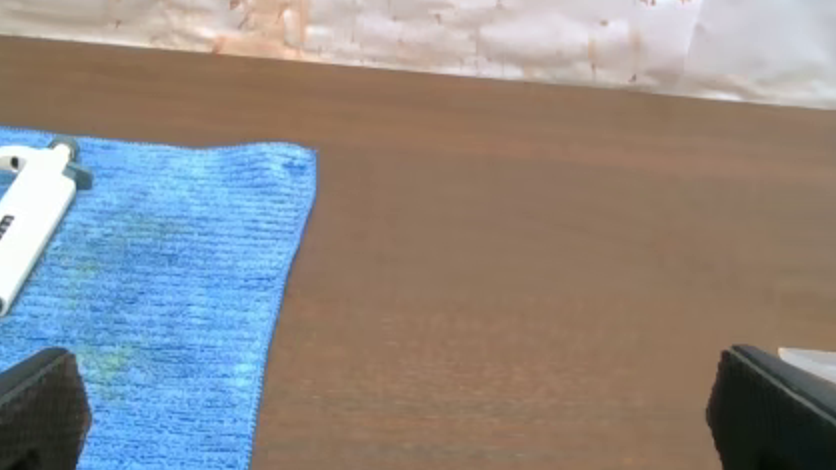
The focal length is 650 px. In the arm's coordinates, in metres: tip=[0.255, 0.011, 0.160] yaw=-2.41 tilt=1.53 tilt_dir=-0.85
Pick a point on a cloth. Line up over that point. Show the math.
Cloth: at (199, 285)
Going straight down, the gripper lands: below the picture
Error right in the picture ≈ -0.094 m
Error up in the picture ≈ 0.189 m
Picture right, in the arm's axes = (cos(yaw), sin(yaw)) = (cos(-2.41), sin(-2.41)) = (-0.744, -0.668)
Picture up, in the arm's axes = (-sin(yaw), cos(yaw)) = (0.668, -0.744)
Move = error right · picture right + error up · picture up = -0.094 · (-0.744, -0.668) + 0.189 · (0.668, -0.744) = (0.196, -0.078) m
New position = tip + move = (0.255, 0.011) + (0.196, -0.078) = (0.451, -0.067) m
Distance to move = √(0.196² + (-0.078)²) = 0.211 m
Lined up to begin with (within 0.02 m)? 0.211 ≥ 0.02, so no
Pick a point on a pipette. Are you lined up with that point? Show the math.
Pipette: at (9, 237)
Going straight down, the gripper lands: below the picture
Error right in the picture ≈ -0.191 m
Error up in the picture ≈ 0.188 m
Picture right, in the arm's axes = (cos(yaw), sin(yaw)) = (cos(-2.41), sin(-2.41)) = (-0.744, -0.668)
Picture up, in the arm's axes = (-sin(yaw), cos(yaw)) = (0.668, -0.744)
Move = error right · picture right + error up · picture up = -0.191 · (-0.744, -0.668) + 0.188 · (0.668, -0.744) = (0.268, -0.012) m
New position = tip + move = (0.255, 0.011) + (0.268, -0.012) = (0.523, -0.001) m
Distance to move = √(0.268² + (-0.012)²) = 0.268 m
Lined up (within 0.02 m)? 0.268 ≥ 0.02, so no
